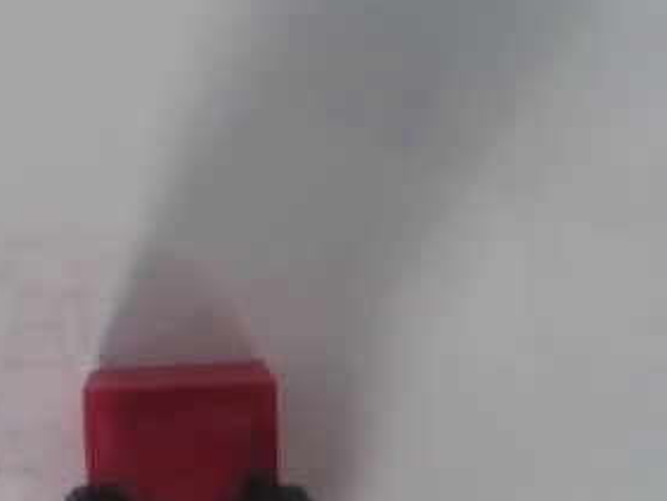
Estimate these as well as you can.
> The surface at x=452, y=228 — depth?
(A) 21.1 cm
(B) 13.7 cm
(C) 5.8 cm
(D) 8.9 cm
B
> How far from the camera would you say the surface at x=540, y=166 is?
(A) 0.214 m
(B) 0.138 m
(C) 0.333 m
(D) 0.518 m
B
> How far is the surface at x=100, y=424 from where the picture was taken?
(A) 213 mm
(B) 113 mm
B
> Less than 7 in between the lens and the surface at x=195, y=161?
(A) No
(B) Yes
B
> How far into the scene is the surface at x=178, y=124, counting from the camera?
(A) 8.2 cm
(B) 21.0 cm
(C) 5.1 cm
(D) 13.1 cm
D
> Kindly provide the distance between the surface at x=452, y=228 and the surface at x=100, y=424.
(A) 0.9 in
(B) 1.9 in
B
